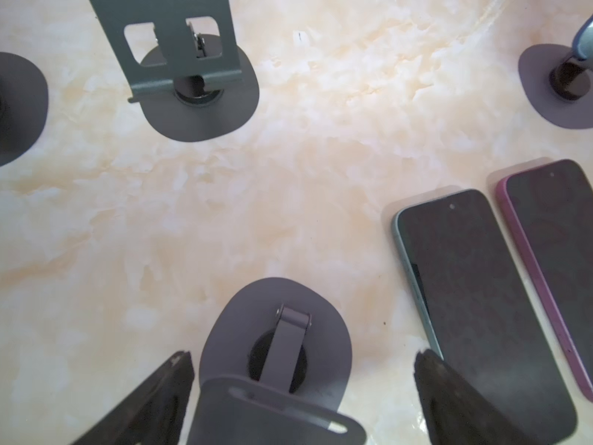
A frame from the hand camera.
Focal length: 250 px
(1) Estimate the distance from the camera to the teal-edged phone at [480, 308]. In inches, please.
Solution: Measured from the camera, the teal-edged phone at [480, 308] is 5.9 inches away.
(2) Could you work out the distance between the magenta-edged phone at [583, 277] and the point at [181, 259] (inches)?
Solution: The distance from the magenta-edged phone at [583, 277] to the point at [181, 259] is 10.4 inches.
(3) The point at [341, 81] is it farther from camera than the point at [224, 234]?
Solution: Yes
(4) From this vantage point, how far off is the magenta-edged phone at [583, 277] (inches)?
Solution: The image puts the magenta-edged phone at [583, 277] at a depth of 6.4 inches.
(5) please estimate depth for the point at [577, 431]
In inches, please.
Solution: The z-distance from the camera to the point at [577, 431] is 5.8 inches.
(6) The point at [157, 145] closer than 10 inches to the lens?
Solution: Yes
